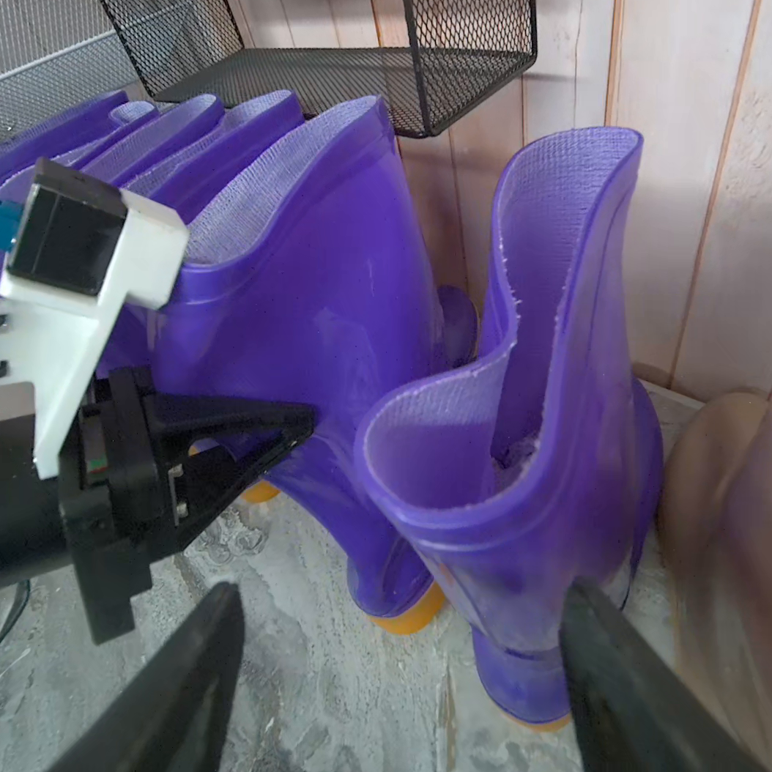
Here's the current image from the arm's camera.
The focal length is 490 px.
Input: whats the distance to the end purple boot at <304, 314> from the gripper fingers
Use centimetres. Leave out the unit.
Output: 12.9
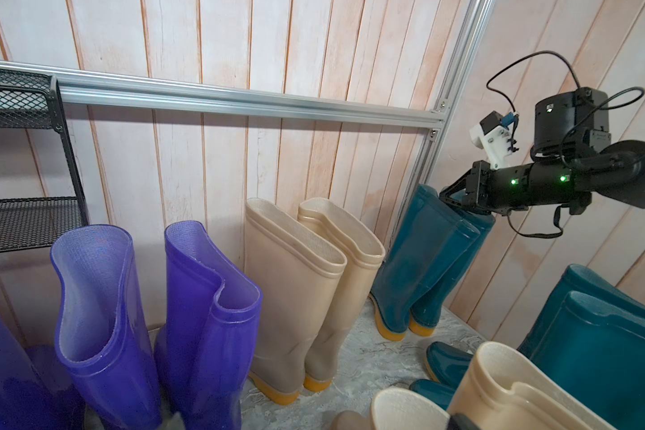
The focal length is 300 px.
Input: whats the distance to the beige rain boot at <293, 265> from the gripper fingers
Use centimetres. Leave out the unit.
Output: 26.1
